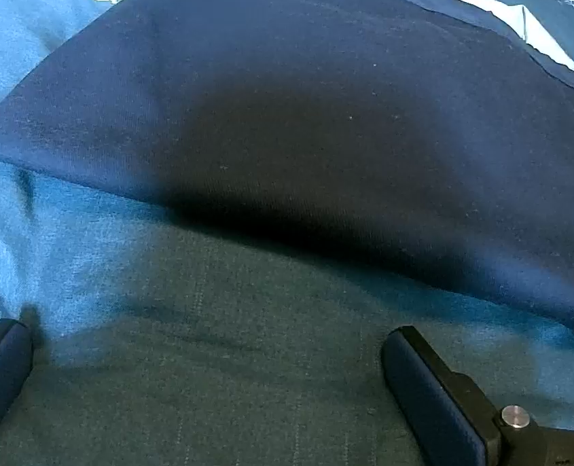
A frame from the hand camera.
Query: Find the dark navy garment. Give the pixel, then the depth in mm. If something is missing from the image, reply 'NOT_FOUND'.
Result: (x=350, y=111), 149 mm
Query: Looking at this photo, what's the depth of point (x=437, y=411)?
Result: 82 mm
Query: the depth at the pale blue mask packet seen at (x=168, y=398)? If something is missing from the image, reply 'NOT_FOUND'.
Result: NOT_FOUND
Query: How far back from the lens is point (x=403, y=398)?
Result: 94 mm
